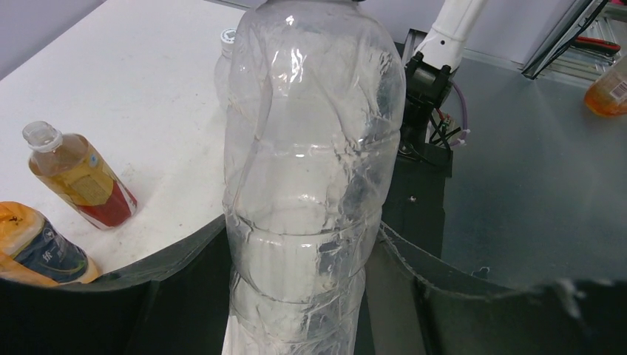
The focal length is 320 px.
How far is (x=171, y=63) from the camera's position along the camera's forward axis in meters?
0.676

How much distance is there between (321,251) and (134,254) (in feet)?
1.472

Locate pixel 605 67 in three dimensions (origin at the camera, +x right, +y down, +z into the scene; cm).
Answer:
(73.6, -28.5, 79.2)

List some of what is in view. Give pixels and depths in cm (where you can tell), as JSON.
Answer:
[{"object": "reddish-brown bottle", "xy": [81, 178], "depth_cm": 37.9}, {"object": "pale cap", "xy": [39, 134], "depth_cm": 33.9}, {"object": "clear bottle", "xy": [310, 186]}]

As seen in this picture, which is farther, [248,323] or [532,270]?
[532,270]

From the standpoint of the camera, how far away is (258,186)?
3.69 inches

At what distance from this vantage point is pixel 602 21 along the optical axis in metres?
0.912

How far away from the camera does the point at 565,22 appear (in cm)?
65.2

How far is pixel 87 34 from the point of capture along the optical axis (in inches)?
27.79

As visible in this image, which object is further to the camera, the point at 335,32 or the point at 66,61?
the point at 66,61

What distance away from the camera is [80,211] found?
41.9 cm

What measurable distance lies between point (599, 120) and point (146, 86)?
95.4cm

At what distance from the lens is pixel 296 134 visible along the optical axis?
0.087 meters

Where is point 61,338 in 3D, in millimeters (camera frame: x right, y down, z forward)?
(-35, 22, 44)

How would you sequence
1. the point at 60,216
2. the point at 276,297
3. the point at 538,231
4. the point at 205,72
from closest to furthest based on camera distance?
the point at 276,297, the point at 60,216, the point at 538,231, the point at 205,72

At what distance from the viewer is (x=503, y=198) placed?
0.557 meters

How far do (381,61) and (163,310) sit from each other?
8.1 cm

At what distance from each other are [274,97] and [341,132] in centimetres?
2.1
